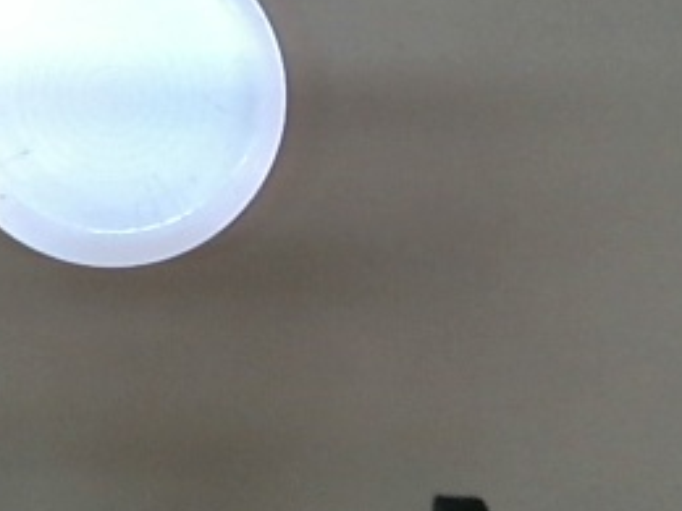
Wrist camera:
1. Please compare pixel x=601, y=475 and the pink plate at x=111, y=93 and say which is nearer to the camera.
pink plate at x=111, y=93
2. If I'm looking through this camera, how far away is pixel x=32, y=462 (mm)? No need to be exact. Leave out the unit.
599
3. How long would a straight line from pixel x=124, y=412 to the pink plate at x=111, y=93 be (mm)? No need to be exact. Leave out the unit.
190
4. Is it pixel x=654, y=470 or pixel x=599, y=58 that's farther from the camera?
pixel x=654, y=470
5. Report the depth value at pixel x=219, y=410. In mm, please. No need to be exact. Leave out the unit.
603
